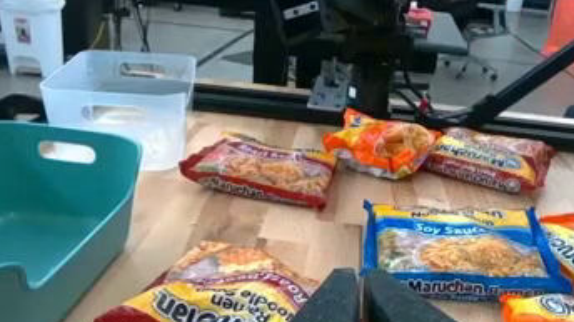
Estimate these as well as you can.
1. sideways offset the maroon packet at pixel 211,307 vs gripper
Reply in plain English.
Roughly 6.8 centimeters left for the maroon packet at pixel 211,307.
2. Would the maroon packet at pixel 211,307 remain out ahead of the end effector after it moves 8 centimeters forward?
yes
